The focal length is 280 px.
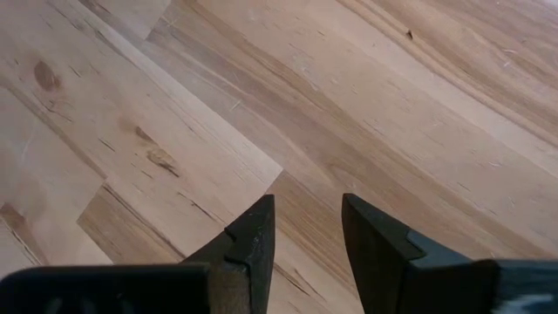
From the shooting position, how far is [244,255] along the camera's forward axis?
62 mm

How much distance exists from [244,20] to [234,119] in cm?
6.9

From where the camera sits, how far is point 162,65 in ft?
0.673

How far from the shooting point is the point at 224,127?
192 mm

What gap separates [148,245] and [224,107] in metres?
0.111

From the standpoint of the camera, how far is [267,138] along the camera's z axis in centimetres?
18.5

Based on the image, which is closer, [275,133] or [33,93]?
[275,133]

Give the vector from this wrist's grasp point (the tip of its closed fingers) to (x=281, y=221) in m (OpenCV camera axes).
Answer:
(-0.013, 0.022, 0.070)

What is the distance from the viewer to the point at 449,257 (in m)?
0.061

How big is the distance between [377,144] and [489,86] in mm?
70

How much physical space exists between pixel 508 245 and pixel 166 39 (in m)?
0.253

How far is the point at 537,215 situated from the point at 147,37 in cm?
27.3

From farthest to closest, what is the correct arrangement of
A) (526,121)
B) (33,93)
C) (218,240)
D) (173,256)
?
1. (33,93)
2. (173,256)
3. (526,121)
4. (218,240)

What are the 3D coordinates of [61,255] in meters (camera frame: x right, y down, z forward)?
(-0.170, 0.074, 0.213)

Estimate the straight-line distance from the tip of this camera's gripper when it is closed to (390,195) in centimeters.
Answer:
7.7

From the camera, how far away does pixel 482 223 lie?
155 millimetres

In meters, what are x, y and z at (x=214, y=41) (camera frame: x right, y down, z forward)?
(-0.049, -0.082, 0.197)

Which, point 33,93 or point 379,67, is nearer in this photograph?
point 379,67

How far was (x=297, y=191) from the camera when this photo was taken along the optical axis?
0.178m

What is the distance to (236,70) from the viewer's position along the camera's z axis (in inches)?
7.58

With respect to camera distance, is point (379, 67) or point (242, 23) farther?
point (242, 23)

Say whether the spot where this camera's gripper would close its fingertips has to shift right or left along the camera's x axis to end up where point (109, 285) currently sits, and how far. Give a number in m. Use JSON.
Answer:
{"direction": "left", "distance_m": 0.033}

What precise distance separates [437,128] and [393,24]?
0.225 ft

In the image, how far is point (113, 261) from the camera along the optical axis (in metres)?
0.203

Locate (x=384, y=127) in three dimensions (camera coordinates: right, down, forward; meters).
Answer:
(0.060, -0.018, 0.170)

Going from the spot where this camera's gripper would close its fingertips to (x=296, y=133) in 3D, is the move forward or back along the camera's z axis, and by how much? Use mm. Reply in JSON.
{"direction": "forward", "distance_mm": 72}

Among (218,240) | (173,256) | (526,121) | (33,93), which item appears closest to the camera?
(218,240)
